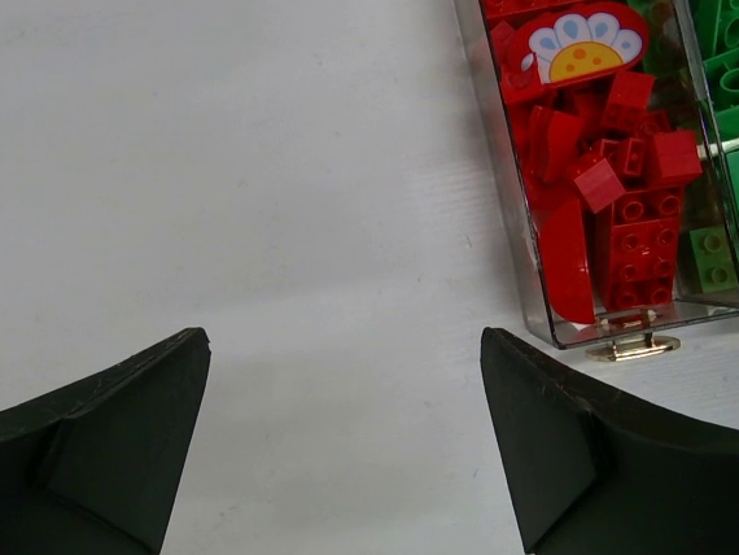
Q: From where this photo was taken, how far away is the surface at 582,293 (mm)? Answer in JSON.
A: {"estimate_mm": 235}
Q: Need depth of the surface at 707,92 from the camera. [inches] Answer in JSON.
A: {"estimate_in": 8}
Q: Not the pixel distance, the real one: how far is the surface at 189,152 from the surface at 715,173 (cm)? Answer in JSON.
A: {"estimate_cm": 27}
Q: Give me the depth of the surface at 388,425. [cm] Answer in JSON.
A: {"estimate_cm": 28}
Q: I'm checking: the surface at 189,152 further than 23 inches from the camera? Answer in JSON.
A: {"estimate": false}
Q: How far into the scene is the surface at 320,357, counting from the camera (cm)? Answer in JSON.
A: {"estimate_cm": 29}
